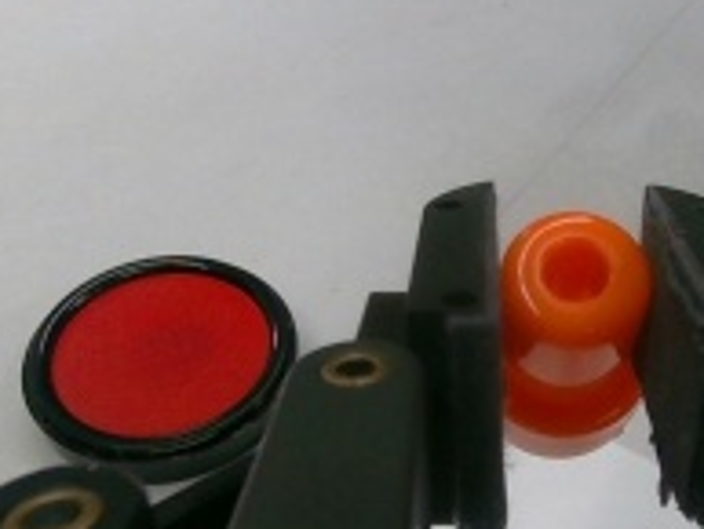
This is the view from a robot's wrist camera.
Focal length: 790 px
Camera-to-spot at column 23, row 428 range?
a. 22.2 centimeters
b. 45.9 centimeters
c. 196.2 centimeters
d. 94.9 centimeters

a. 22.2 centimeters

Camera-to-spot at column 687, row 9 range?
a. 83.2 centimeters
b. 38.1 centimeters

b. 38.1 centimeters

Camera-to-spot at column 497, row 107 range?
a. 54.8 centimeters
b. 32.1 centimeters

b. 32.1 centimeters

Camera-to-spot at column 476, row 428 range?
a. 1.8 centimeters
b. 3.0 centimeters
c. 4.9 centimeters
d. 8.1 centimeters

d. 8.1 centimeters

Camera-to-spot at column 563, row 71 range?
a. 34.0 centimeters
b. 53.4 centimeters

a. 34.0 centimeters

